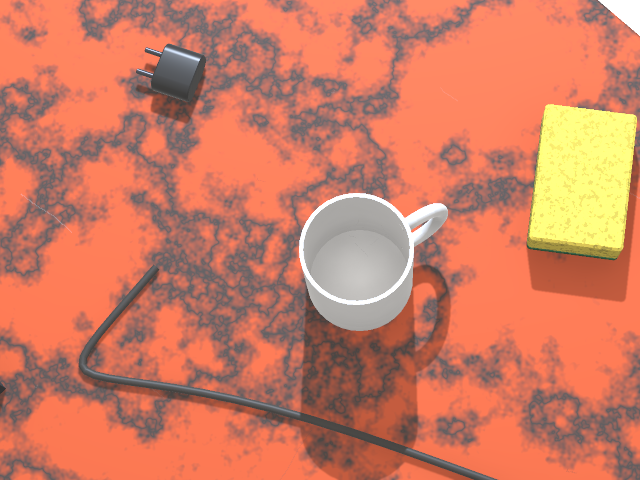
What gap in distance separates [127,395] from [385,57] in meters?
0.337

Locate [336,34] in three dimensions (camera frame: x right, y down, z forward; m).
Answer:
(0.013, -0.166, 1.296)

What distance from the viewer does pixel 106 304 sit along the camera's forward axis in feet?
4.107

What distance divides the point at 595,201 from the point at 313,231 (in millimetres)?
218

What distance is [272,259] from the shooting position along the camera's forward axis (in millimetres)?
1254

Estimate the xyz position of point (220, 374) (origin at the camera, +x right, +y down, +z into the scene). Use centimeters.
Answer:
(-7.6, 10.3, 123.5)

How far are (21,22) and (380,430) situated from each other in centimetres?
44.2

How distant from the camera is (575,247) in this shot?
1219 mm

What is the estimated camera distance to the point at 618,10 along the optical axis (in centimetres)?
204.3

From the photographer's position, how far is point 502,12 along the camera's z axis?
129.3 centimetres

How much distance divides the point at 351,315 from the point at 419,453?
121 mm

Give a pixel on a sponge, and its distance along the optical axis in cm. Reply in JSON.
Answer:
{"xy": [582, 182], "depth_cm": 122.2}

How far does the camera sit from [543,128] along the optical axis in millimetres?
1235

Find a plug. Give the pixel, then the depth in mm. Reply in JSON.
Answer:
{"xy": [176, 71], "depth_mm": 1270}

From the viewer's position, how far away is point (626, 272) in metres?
1.238

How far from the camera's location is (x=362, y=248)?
1249 millimetres
